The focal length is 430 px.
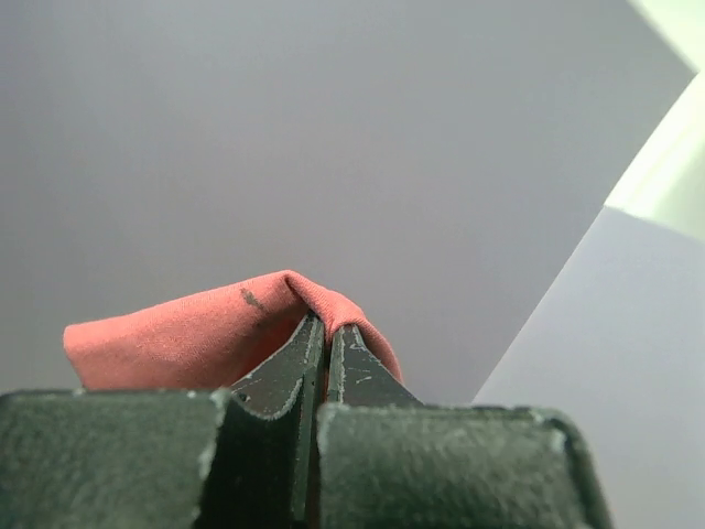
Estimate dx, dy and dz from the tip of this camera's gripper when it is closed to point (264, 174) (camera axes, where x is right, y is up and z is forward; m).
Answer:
(-0.148, 0.183, 0.620)

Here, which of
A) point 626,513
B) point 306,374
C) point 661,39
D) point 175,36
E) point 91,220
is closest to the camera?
point 306,374

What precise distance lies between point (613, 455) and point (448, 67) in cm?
81.5

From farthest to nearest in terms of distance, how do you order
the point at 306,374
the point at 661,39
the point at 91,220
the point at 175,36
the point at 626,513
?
1. the point at 661,39
2. the point at 626,513
3. the point at 91,220
4. the point at 175,36
5. the point at 306,374

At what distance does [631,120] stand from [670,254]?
0.313 meters

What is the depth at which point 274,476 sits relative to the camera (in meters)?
0.056

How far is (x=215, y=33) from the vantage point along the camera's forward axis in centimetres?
65.7

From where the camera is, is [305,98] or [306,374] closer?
[306,374]

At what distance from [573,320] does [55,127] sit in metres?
1.089

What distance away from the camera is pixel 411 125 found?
0.811 meters

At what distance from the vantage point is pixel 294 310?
0.509ft

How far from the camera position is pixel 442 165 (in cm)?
86.5

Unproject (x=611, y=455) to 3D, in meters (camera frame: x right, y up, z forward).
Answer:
(0.518, -0.374, 0.846)

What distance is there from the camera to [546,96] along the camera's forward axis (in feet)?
2.852

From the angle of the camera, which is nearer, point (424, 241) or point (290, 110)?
point (290, 110)

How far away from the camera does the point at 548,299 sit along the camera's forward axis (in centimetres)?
108.6

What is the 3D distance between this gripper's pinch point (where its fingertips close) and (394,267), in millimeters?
789

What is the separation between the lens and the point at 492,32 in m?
0.784

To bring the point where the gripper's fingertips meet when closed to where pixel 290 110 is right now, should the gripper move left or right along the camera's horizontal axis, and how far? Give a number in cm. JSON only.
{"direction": "left", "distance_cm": 9.8}

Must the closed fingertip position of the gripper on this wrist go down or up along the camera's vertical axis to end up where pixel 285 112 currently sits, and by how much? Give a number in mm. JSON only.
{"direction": "up", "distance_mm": 281}

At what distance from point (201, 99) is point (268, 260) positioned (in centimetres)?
30.8

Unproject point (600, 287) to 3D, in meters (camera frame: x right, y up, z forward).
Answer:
(0.569, -0.045, 0.974)

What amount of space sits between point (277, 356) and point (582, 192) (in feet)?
3.520

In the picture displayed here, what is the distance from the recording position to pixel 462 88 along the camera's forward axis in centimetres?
81.1

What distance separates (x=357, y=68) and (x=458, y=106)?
214mm

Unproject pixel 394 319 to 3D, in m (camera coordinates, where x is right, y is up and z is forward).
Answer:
(0.101, -0.119, 0.991)

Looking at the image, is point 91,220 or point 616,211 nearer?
point 91,220
